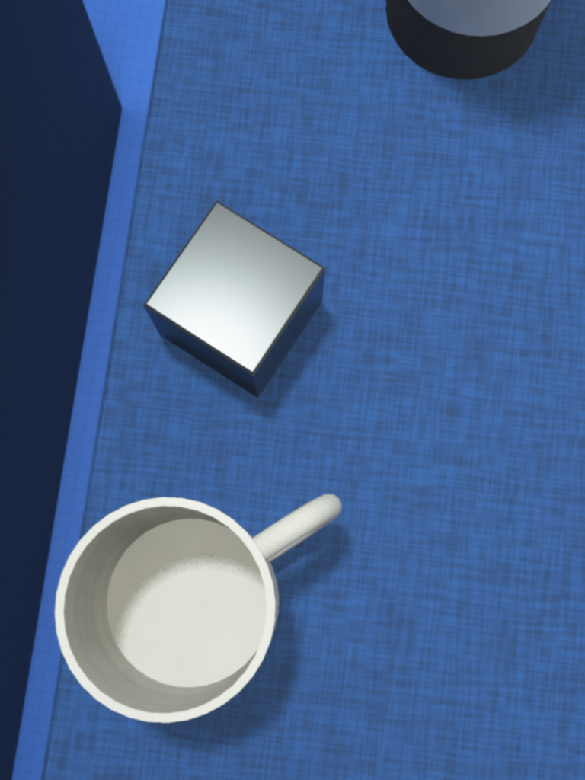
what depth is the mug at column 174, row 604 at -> 0.435 metres.
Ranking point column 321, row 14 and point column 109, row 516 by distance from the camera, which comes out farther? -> Point column 321, row 14.
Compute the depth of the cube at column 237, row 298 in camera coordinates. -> 0.408 metres.
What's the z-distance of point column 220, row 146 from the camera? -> 0.477 metres.
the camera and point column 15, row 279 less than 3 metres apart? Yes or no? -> Yes.
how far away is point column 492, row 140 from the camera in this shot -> 0.478 metres.
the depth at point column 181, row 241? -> 0.469 metres.
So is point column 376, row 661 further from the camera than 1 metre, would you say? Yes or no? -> No.
